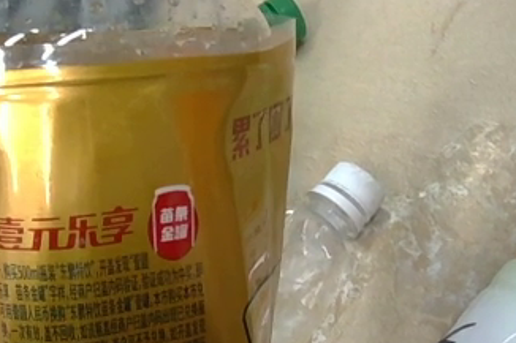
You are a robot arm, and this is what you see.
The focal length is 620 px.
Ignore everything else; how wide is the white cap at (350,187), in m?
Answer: 0.029 m
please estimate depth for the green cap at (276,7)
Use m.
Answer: 0.344 m
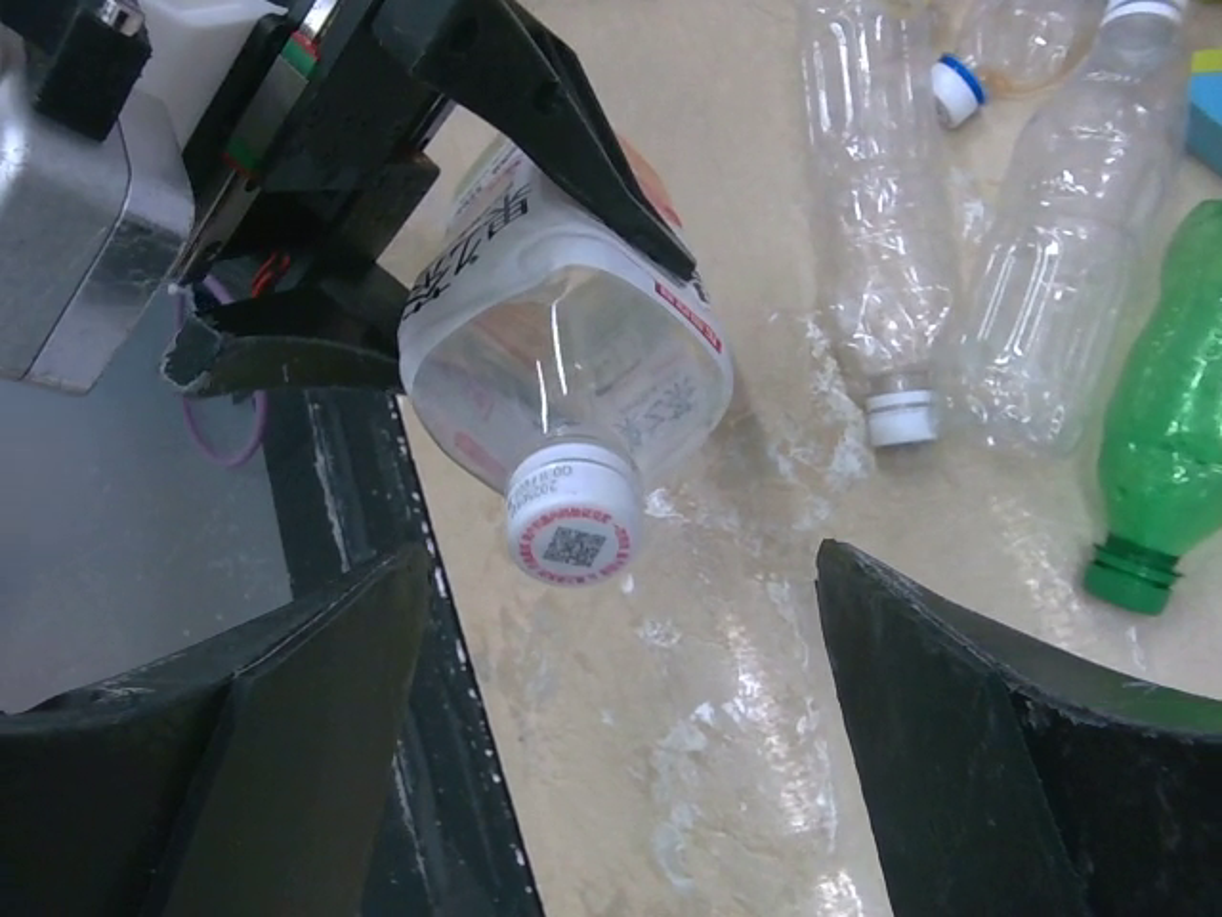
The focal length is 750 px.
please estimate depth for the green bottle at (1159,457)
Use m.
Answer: 0.276 m
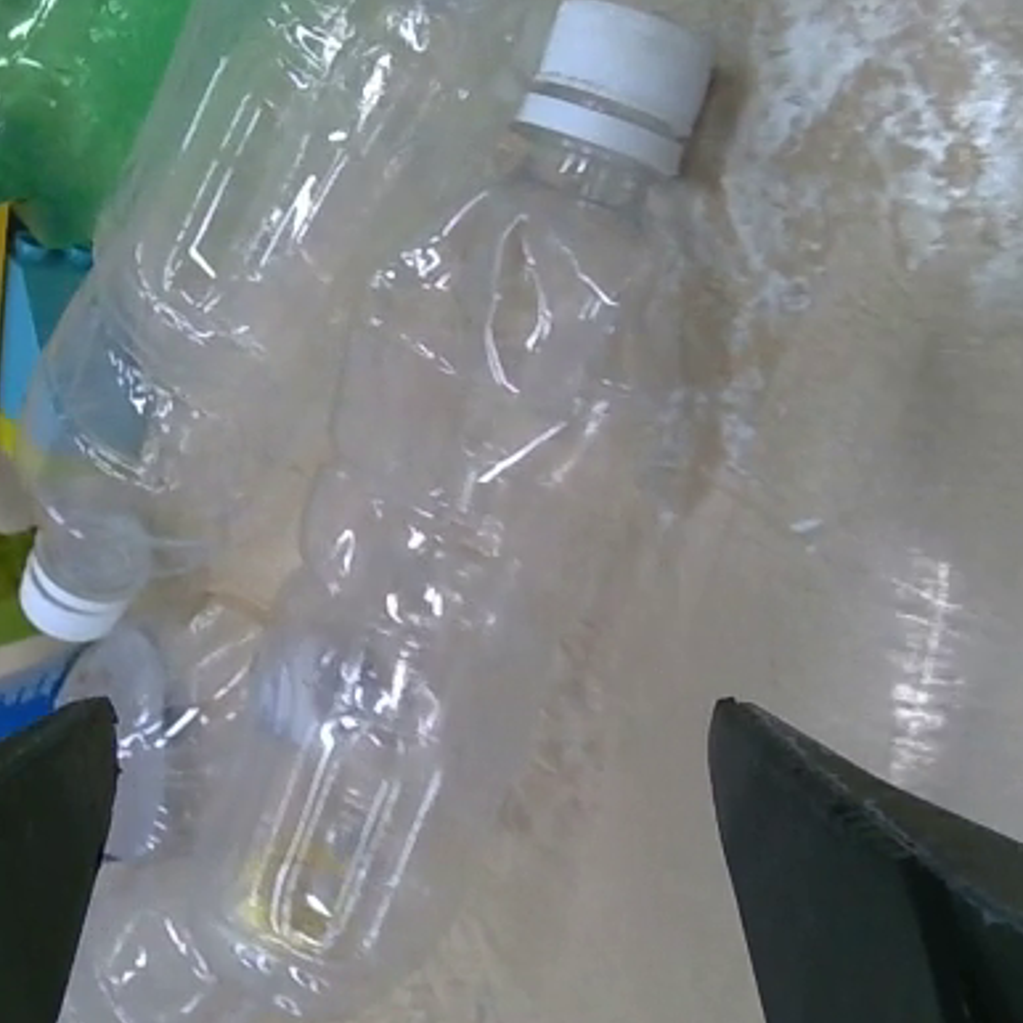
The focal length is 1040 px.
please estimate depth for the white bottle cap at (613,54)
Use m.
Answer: 0.172 m
